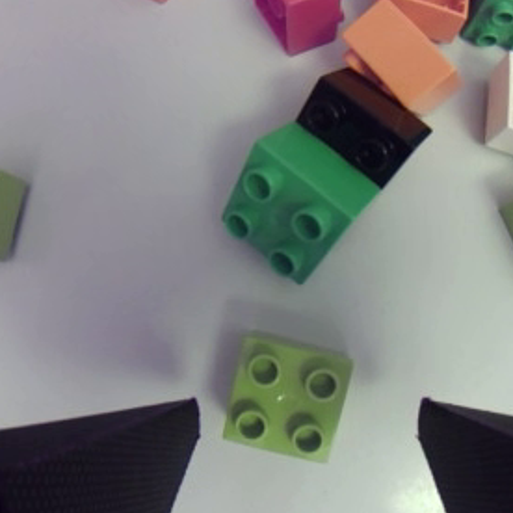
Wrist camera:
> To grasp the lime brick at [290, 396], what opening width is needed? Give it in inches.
Somewhere near 1.2 inches.
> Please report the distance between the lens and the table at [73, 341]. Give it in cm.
Roughly 13.2 centimeters from the viewpoint.
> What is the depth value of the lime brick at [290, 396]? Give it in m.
Somewhere near 0.116 meters.
